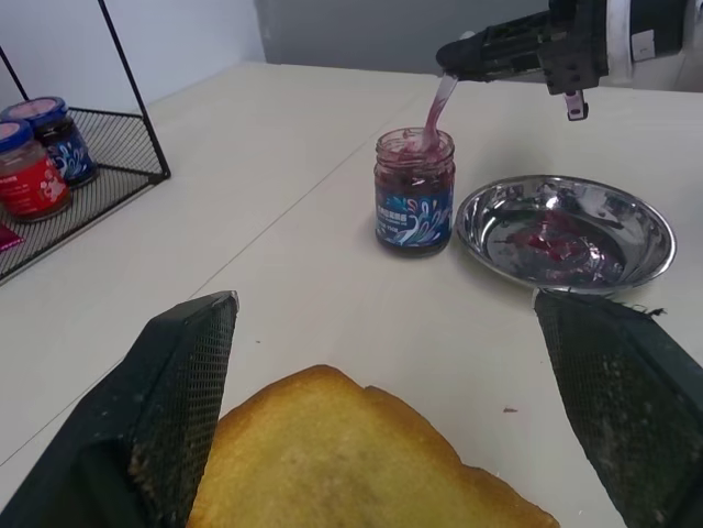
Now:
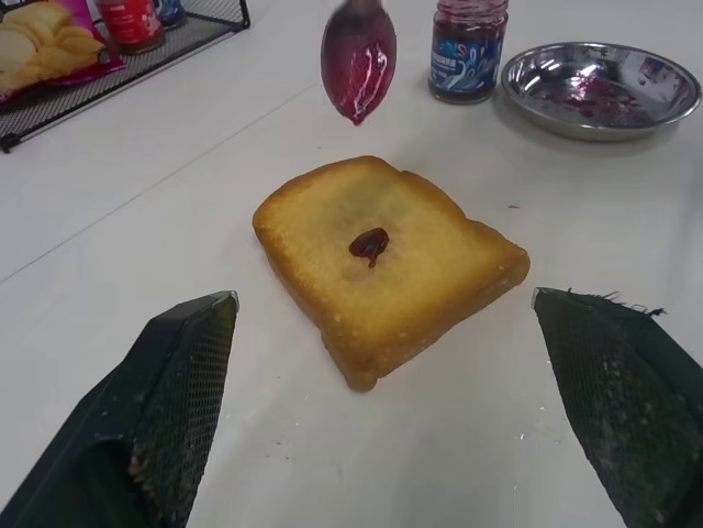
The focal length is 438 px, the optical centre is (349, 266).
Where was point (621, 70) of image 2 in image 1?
[580, 203]
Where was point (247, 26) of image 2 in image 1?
[168, 177]
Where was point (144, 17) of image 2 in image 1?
[43, 184]
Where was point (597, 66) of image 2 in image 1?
[554, 200]
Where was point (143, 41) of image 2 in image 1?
[45, 208]
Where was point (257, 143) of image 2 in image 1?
hidden
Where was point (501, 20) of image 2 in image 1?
[450, 170]
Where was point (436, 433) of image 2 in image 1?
out of view
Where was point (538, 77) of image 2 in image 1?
[494, 218]
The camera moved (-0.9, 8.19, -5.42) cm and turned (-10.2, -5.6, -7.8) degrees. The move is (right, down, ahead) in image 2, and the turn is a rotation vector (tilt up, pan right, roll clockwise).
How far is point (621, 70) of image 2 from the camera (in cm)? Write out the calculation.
In image 1: (580, 203)
Lens distortion: small
With the camera's turn undone = (580, 203) rotated by (10.2, 5.6, 7.8) degrees = (661, 153)
Disparity in y = 153 - 70 = 83 px
Pixels from centre = 153 - 266 = -113 px
Depth = (focal length × move down - pixels from centre × move ahead) / disparity = (438 × 8.19 - (-113) × (-5.42)) / 83 = (3587.22 - 612.46) / 83 = 2974.76 / 83 = 35.8 cm
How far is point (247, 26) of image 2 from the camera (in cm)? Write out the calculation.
In image 1: (168, 177)
Lens distortion: small
With the camera's turn undone = (168, 177) rotated by (10.2, 5.6, 7.8) degrees = (227, 75)
Disparity in y = 75 - 26 = 49 px
Pixels from centre = 75 - 266 = -191 px
Depth = (focal length × move down - pixels from centre × move ahead) / disparity = (438 × 8.19 - (-191) × (-5.42)) / 49 = (3587.22 - 1035.22) / 49 = 2552 / 49 = 52.1 cm
